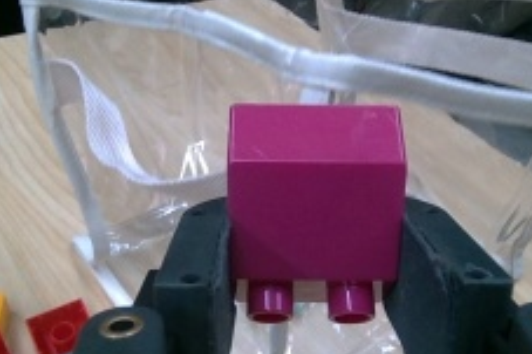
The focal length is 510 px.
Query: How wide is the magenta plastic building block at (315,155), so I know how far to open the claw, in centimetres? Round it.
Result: 3 cm
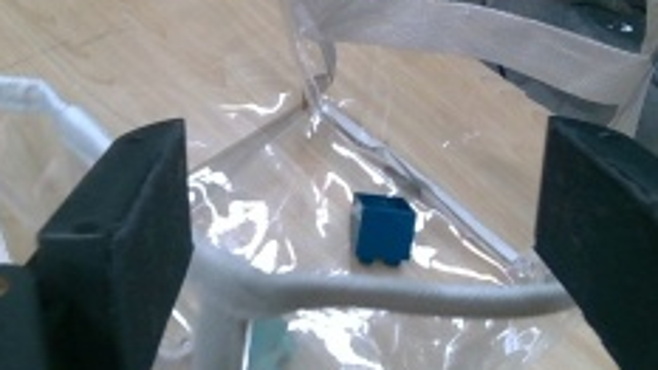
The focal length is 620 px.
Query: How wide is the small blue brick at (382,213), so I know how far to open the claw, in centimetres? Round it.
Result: 3 cm
